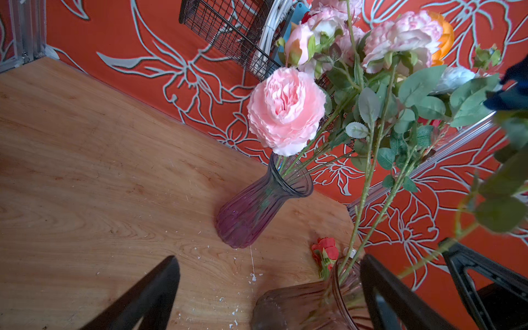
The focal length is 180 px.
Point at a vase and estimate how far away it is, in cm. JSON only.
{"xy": [248, 212], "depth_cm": 36.4}
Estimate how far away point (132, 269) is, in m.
0.292
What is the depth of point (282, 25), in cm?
37.2
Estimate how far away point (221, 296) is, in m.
0.344
